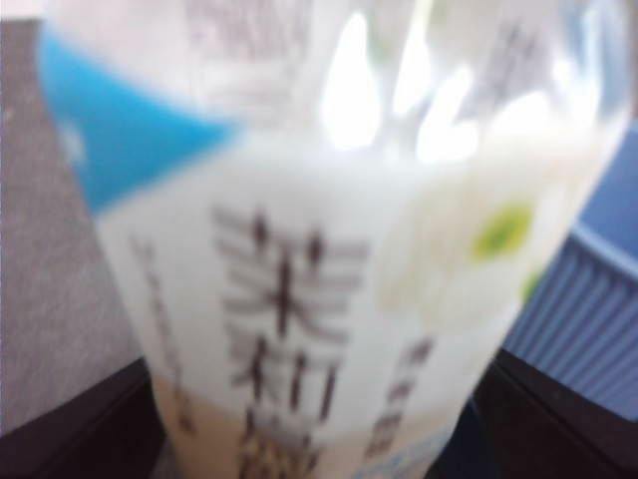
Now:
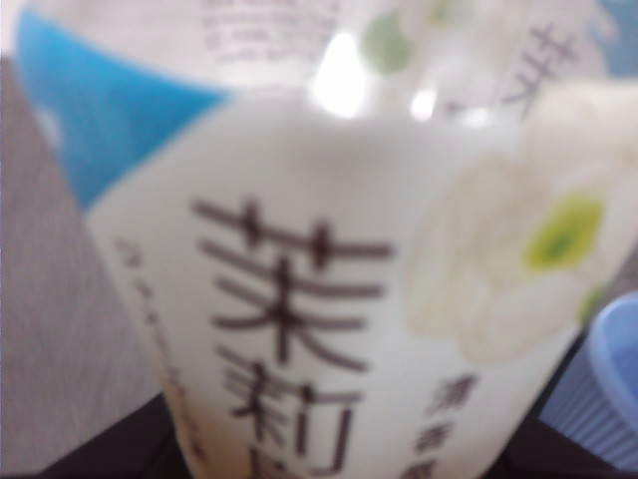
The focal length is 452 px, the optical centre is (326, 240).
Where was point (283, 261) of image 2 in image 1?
moved
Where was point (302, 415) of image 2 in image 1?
moved
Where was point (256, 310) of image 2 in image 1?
moved
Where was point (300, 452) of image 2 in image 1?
moved
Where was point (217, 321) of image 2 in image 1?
moved
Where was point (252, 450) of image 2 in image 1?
moved
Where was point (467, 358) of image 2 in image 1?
moved
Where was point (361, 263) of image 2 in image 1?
moved
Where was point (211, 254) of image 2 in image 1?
moved
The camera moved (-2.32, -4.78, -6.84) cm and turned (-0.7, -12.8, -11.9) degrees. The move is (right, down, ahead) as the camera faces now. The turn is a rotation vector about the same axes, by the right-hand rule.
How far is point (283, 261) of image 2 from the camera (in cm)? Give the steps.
Match in image 1: it moved, so can't triangulate
Depth by eye ≈ 7.3 cm
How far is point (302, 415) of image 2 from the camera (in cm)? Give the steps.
Match in image 1: it moved, so can't triangulate
Depth by eye ≈ 8.6 cm
